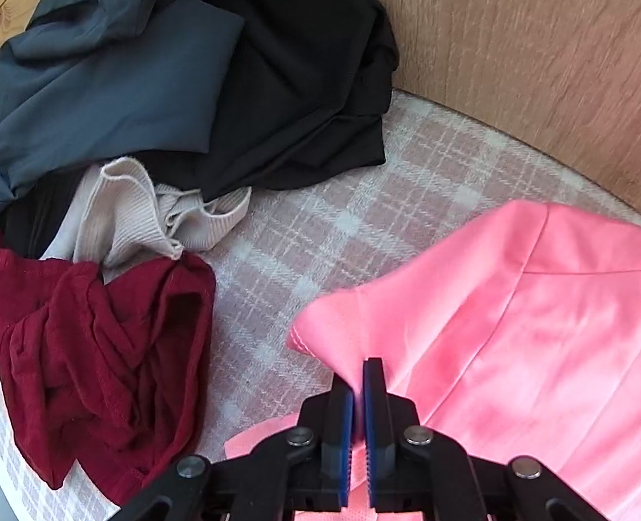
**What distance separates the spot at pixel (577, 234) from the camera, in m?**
0.17 m from the camera.

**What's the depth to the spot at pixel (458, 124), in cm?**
Approximately 22 cm.

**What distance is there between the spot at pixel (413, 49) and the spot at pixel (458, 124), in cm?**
Somewhere around 8 cm.

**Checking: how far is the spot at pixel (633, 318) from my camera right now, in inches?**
Depth: 6 in.

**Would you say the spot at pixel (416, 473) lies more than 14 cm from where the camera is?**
No.

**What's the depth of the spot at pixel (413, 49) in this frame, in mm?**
237 mm or so.

